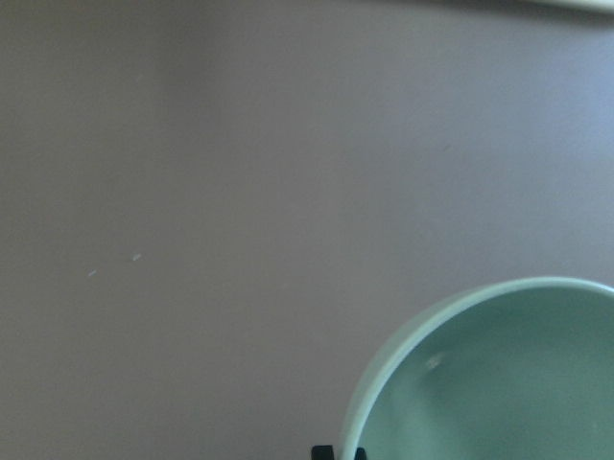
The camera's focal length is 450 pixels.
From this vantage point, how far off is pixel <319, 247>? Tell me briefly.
Pixel <319, 247> is at a depth of 24.2 cm.

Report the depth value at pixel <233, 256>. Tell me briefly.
The distance from the camera to pixel <233, 256> is 23.0 cm.

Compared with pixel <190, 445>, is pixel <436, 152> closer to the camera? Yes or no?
no

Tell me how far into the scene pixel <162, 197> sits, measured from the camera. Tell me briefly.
Pixel <162, 197> appears at a camera distance of 22.2 cm.

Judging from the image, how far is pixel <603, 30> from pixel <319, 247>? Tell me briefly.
Taking depth into account, pixel <603, 30> and pixel <319, 247> are 24.3 cm apart.

